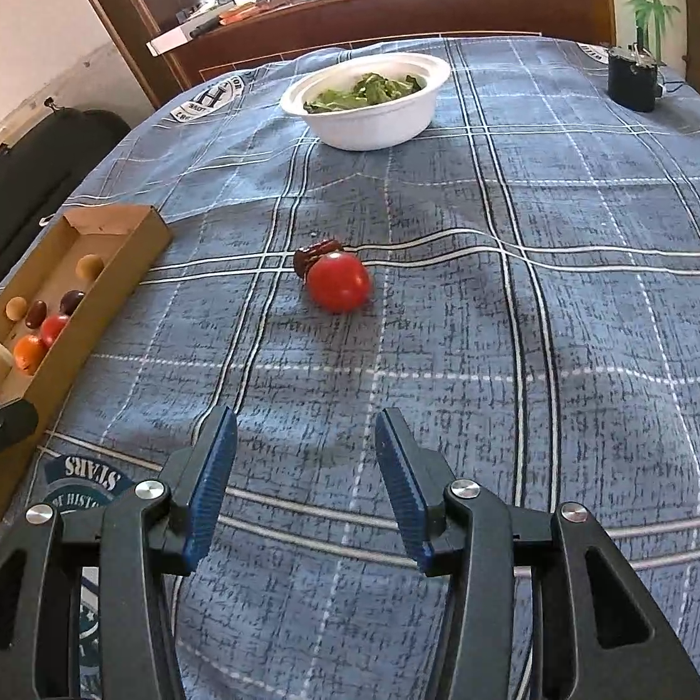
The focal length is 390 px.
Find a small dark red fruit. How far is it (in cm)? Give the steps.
Location: (313, 257)
Endpoints: (293, 269), (334, 239)
Apparent size = sqrt((334 - 293)^2 + (269 - 239)^2) = 51 px
Physical size ≈ 3.0 cm
Depth = focal length * physical size / apparent size = 390 * 3.0 / 51 = 22.9 cm
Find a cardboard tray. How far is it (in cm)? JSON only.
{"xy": [105, 313], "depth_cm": 27.9}
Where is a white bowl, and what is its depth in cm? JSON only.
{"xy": [372, 116], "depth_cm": 25.5}
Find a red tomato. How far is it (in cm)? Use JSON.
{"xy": [338, 281], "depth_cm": 19.9}
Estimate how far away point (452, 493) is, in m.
0.074
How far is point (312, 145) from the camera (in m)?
0.328
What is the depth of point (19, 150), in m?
0.966
